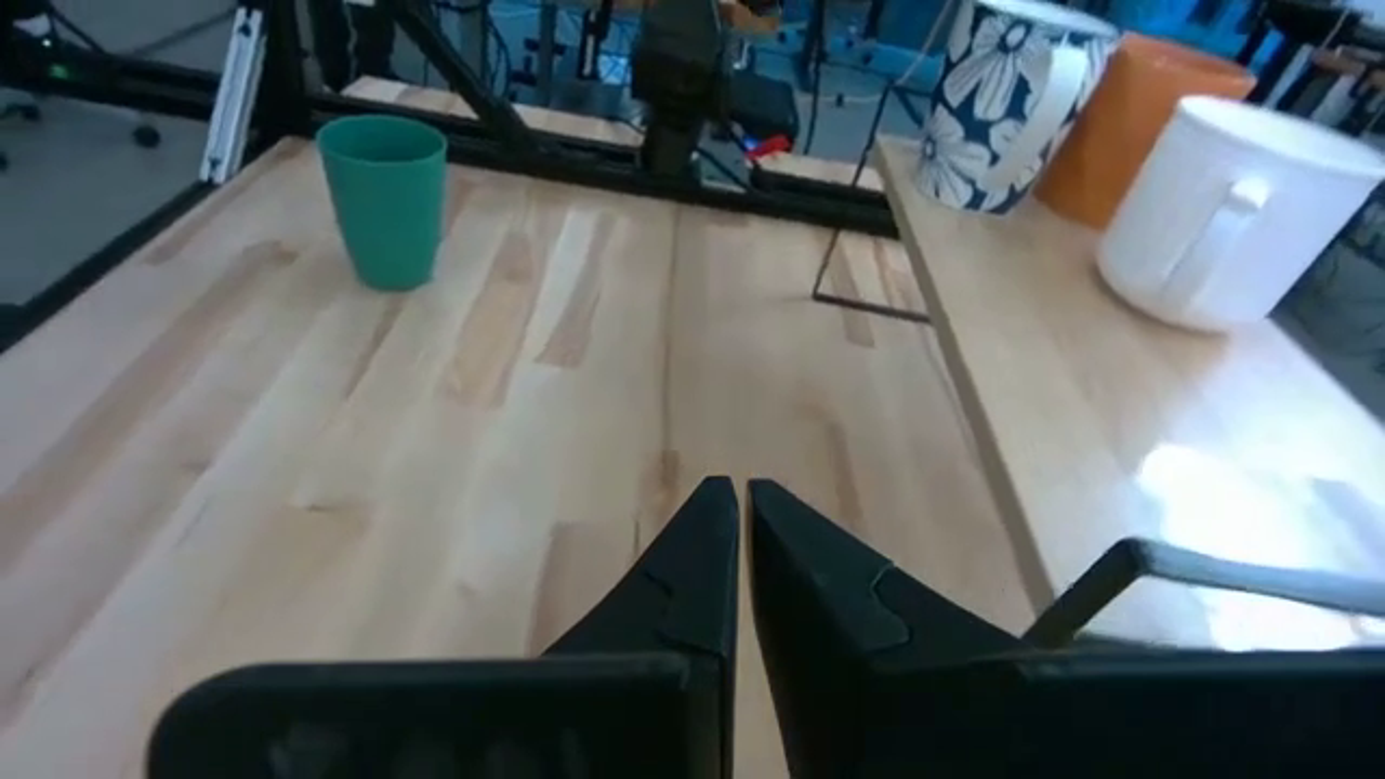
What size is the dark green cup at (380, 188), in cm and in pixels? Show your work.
Real span: about 11.8 cm
Edge pixels: (380, 117), (380, 288)
Span in pixels = 288 - 117 = 171 px
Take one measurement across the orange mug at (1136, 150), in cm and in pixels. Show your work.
Real span: about 11.9 cm
Edge pixels: (1093, 225), (1194, 51)
Span in pixels = sqrt((1194 - 1093)^2 + (225 - 51)^2) = 201 px
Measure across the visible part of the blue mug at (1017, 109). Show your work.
Real span: about 7.3 cm
Edge pixels: (938, 83), (1070, 127)
Span in pixels = sqrt((1070 - 938)^2 + (127 - 83)^2) = 139 px
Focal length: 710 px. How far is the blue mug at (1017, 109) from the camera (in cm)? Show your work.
Distance = focal length * real span / span in pixels = 710 * 7.3 / 139 = 37.3 cm
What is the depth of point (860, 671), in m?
0.062
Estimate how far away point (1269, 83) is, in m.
3.303
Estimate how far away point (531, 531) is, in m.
0.363
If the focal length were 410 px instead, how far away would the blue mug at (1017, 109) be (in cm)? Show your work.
Distance = focal length * real span / span in pixels = 410 * 7.3 / 139 = 21.5 cm
